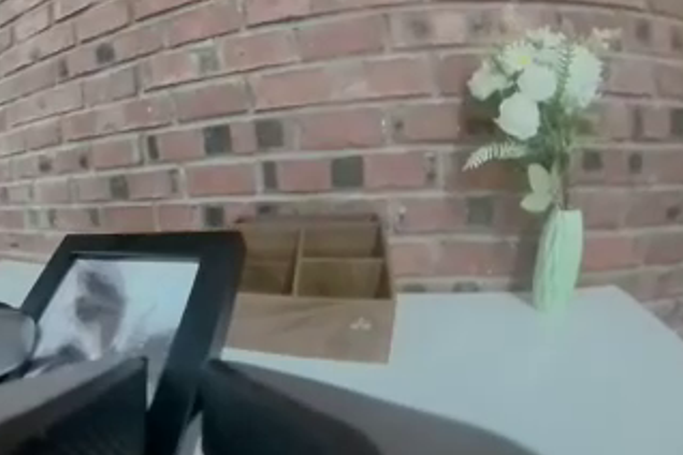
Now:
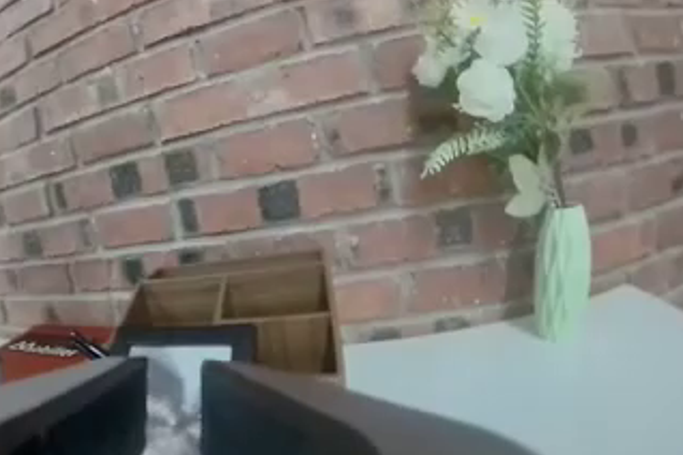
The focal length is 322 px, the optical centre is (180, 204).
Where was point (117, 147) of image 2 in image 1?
[212, 110]
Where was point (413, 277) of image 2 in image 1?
[443, 245]
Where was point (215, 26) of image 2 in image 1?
[312, 19]
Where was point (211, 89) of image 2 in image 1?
[303, 71]
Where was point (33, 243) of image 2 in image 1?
[120, 186]
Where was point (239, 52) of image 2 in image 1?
[330, 45]
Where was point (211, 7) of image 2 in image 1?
[310, 1]
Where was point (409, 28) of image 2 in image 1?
[470, 47]
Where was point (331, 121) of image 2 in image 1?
[398, 113]
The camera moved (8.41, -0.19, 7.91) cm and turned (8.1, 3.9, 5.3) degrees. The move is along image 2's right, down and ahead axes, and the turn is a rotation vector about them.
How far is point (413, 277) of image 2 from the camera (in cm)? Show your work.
Match in image 1: (443, 245)
Lens distortion: too large to triangulate
Depth ≈ 28.8 cm
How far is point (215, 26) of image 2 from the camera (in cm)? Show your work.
Match in image 1: (312, 19)
Lens distortion: too large to triangulate
Depth ≈ 32.8 cm
